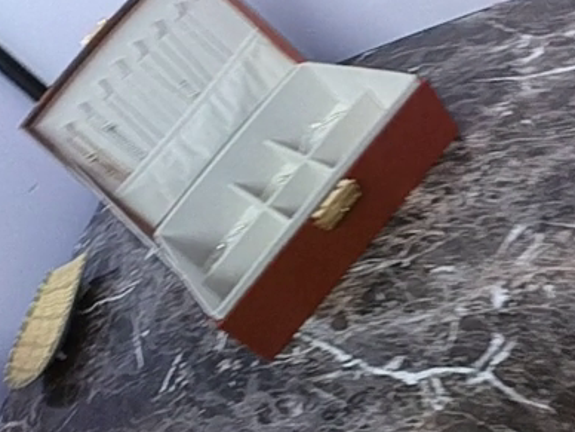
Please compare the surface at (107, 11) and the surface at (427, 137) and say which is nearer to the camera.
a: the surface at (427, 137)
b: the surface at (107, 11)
a: the surface at (427, 137)

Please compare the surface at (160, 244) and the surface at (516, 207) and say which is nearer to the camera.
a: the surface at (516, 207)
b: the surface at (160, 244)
a: the surface at (516, 207)

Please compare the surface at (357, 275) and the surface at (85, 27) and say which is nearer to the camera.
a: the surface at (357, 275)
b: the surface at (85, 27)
a: the surface at (357, 275)

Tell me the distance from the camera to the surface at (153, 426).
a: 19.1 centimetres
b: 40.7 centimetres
b: 40.7 centimetres

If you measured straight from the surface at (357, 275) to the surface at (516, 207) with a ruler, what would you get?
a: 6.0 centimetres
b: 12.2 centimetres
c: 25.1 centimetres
b: 12.2 centimetres

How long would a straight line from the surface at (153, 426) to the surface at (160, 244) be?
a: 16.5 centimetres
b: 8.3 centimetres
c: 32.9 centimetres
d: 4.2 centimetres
a: 16.5 centimetres

